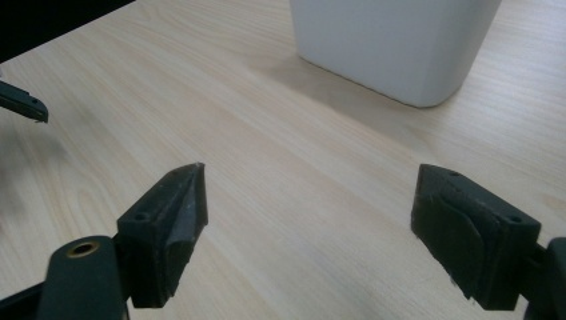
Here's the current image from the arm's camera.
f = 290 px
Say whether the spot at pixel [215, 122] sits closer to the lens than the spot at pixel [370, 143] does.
no

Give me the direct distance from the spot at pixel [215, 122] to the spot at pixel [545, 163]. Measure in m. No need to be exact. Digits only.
0.23

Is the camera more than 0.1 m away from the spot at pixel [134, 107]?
yes

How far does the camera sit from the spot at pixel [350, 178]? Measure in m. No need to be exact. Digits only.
0.19

